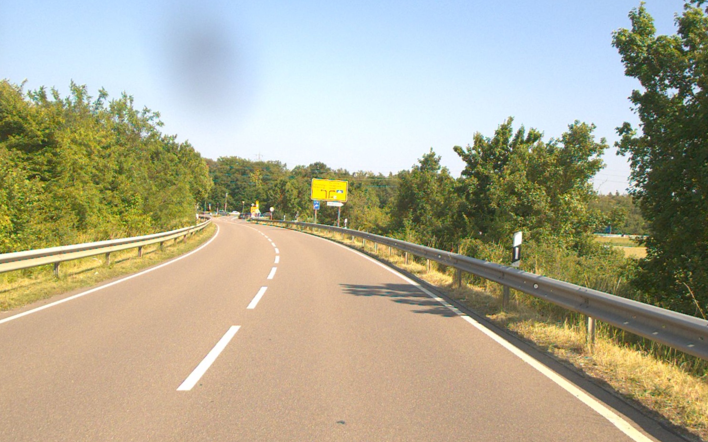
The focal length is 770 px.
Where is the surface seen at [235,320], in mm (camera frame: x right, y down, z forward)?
(-1718, 1367, 11059)

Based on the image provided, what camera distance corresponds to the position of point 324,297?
14369 mm

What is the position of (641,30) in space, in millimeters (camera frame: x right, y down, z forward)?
(4935, -3132, 13235)

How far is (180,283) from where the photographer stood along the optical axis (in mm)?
16705

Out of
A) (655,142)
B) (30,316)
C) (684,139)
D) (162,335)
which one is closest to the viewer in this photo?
(162,335)

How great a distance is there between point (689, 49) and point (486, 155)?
62.0 feet

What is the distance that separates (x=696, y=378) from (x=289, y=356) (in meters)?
4.21

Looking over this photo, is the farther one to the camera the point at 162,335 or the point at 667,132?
the point at 667,132

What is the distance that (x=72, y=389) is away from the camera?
21.8 ft

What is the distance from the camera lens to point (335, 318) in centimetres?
1138

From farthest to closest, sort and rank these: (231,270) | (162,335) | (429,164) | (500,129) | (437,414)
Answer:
(429,164) → (500,129) → (231,270) → (162,335) → (437,414)

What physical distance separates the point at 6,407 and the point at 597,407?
4.64m

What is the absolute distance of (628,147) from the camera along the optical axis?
14729 millimetres

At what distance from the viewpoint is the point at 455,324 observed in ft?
35.5

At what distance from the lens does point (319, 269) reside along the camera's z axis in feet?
69.6

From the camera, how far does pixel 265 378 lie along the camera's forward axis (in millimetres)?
7192

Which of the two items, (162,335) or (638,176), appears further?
(638,176)

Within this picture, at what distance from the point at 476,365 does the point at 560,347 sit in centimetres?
156

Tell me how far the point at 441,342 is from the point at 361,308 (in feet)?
11.1

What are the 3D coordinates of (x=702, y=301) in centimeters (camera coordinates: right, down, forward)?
(507, 112, 1125)

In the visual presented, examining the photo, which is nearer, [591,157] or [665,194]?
[665,194]

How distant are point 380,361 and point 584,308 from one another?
2.55 m

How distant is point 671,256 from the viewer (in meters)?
13.1
